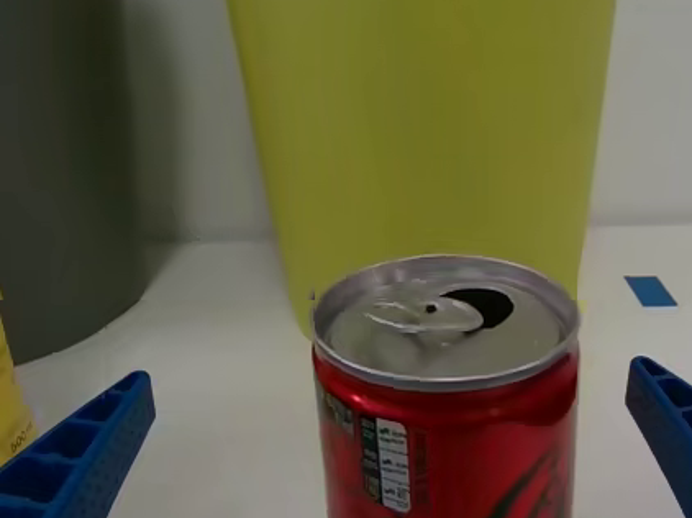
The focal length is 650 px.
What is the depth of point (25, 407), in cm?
21.9
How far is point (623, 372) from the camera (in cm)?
28.3
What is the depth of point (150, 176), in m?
0.45
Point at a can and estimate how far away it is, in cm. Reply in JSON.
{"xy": [445, 474], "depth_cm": 10.6}
